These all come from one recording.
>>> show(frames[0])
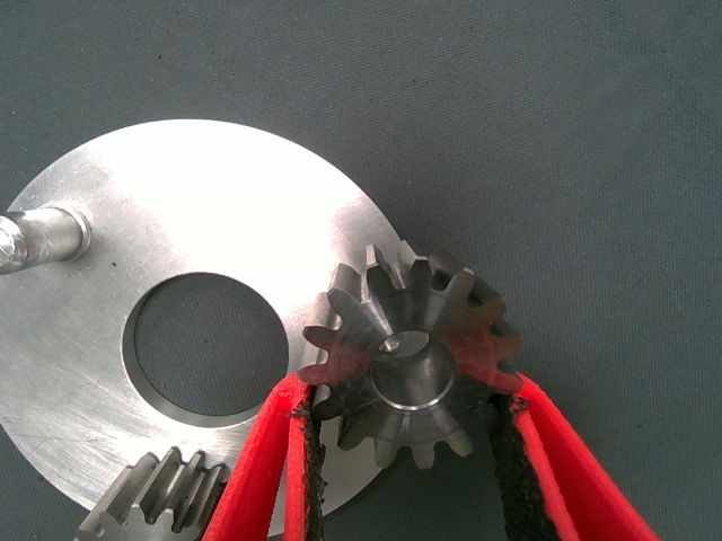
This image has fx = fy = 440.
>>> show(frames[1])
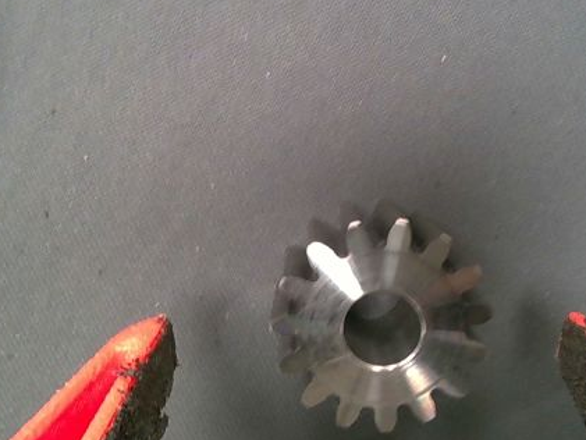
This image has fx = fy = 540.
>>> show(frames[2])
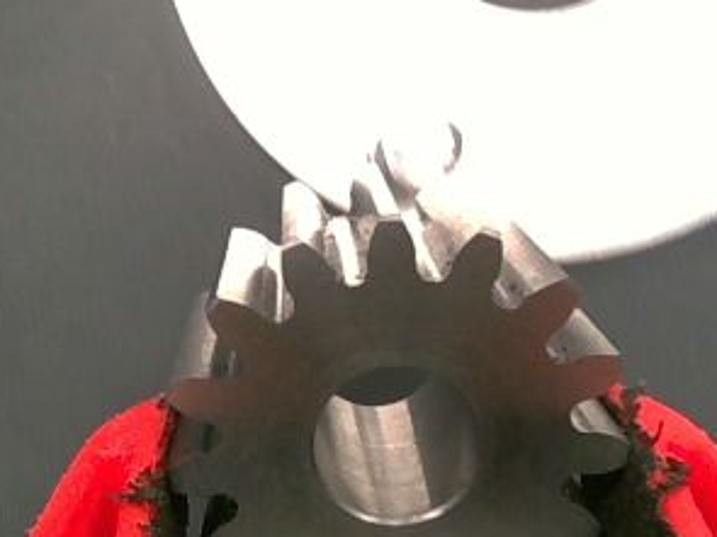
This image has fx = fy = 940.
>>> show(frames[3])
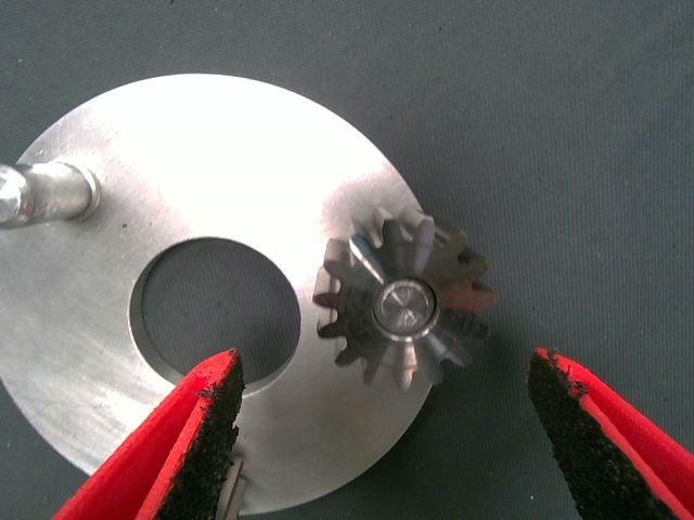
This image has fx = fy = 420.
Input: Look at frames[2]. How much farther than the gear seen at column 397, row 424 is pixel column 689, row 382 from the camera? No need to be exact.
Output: Approximately 3 inches.
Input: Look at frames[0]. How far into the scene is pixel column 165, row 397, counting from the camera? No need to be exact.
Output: I'd estimate 6 inches.
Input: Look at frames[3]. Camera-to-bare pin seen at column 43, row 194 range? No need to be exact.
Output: About 4 inches from the camera.
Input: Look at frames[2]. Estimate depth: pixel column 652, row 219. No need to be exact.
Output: I'd say 7 inches.
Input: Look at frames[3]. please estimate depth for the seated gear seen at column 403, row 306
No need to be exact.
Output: It's about 4 inches away.
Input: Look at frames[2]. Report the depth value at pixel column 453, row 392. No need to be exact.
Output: Roughly 4 inches.
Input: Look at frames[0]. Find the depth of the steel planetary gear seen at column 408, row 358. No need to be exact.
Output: It's about 3 inches away.
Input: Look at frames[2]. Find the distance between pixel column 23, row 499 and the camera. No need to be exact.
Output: 7 inches.
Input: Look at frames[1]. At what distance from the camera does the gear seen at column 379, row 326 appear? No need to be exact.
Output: 4 inches from the camera.
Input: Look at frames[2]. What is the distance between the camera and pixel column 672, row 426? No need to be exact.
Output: It's about 3 inches away.
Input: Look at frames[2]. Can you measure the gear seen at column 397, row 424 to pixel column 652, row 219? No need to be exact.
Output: approx 4 inches
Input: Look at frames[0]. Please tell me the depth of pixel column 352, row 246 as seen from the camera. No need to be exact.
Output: 5 inches from the camera.
